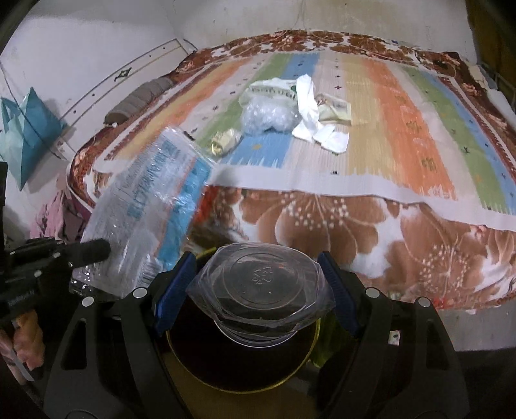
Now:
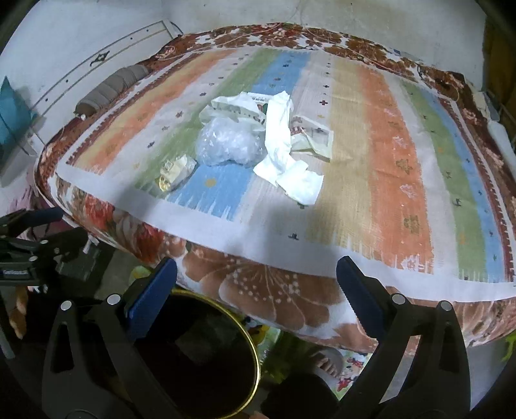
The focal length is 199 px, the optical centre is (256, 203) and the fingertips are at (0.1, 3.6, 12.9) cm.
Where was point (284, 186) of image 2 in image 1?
[319, 140]
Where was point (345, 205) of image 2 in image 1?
[370, 152]
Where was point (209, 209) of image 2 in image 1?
[260, 163]
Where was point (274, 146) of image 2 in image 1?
[307, 110]
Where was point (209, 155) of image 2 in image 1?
[253, 124]
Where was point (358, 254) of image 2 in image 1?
[390, 182]
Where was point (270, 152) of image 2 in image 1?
[304, 115]
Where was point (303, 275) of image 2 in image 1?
[349, 197]
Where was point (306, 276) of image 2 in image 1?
[352, 198]
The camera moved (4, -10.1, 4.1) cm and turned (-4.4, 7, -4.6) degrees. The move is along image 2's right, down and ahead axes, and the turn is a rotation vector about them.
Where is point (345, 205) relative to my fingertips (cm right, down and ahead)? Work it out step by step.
In image 1: (370, 152)
Lens distortion: too large to triangulate
Depth ≈ 26.9 cm
Right of the camera ≈ 13.0 cm
Down from the camera ≈ 0.3 cm
Offset = (right, down, depth) − fingertips = (13.0, 0.3, 26.9) − (0.1, 3.6, 12.9) = (12.9, -3.3, 14.0) cm
If I closed now, would that point be between the fingertips? no
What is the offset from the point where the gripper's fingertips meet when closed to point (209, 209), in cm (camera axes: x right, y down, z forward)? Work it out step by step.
In image 1: (260, 163)
Lens distortion: small
Corrected for the turn = (260, 163) rotated by (4.4, -7, 4.6) degrees = (239, 146)
Parallax in y = 146 − 209 = -63 px
Pixels from centre = 146 − 203 = -57 px
Depth = (focal length × move down − pixels from centre × move ahead) / parallax = (199 × (-10.1) − (-57) × 4.1) / (-63) = (-2009.9 − (-233.7)) / (-63) = -1776.2 / (-63) = 28.2 cm
Right of the camera = (x − centre x) × depth / focal length = (209 − 256) × 28.2 / 199 = -6.7 cm
Down from the camera = (y − centre y) × depth / focal length = (209 − 203) × 28.2 / 199 = 0.9 cm
Offset = (right, down, depth) − fingertips = (-6.7, 0.9, 28.2) − (0.1, 3.6, 12.9) = (-6.8, -2.7, 15.3) cm
If I closed now, would that point be between the fingertips? no
